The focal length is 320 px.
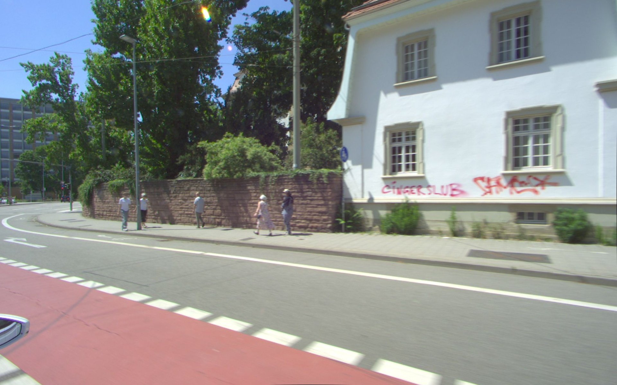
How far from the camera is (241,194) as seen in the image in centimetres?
1455

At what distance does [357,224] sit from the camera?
40.4 ft

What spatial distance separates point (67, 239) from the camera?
12.2m

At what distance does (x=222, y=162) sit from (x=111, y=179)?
1220 centimetres

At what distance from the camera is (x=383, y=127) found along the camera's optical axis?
11933mm

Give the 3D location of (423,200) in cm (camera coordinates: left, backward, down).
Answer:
(-405, -1115, 7)

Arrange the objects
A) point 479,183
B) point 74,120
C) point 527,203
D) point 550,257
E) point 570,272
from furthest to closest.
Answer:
point 74,120
point 479,183
point 527,203
point 550,257
point 570,272

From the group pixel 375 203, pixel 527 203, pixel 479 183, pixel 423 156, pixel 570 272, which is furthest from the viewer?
pixel 375 203

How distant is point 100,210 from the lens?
21.9 metres

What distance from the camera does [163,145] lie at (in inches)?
832

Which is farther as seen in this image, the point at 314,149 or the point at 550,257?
the point at 314,149

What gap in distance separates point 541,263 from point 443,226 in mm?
3904

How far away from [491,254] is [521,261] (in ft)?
2.66

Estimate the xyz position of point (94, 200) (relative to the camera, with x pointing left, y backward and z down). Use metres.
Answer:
(15.30, -22.57, 0.17)

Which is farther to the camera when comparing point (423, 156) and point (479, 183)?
point (423, 156)

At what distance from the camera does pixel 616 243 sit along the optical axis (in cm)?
836

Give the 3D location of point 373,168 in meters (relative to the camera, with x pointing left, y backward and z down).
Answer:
(-2.48, -12.17, -1.10)

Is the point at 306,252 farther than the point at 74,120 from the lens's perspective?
No

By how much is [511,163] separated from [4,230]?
22658mm

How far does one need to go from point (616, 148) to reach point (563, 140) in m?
1.16

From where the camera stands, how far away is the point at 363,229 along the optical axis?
12.2 m

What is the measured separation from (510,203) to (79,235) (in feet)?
54.9

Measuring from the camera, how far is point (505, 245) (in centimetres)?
910
